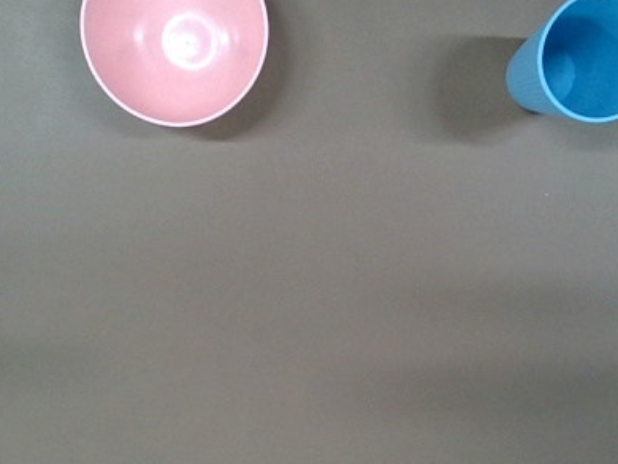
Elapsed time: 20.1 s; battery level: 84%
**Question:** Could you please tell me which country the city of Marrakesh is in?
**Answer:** Marrakesh is in Morocco.

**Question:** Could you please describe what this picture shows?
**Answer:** The picture shows a pink bowl and a blue cup near the top of a plain grey surface.

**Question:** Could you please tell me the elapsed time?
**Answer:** 20.1 s

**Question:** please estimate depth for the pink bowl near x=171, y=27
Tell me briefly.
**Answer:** Roughly 0.49 meters from the viewpoint.

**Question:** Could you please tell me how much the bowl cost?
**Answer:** Sorry, I can't tell from the photo.

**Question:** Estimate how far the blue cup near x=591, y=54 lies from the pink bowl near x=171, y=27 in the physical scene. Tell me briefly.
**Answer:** Looks like 0.32 meters.

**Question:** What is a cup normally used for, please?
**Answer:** Holding drinks.

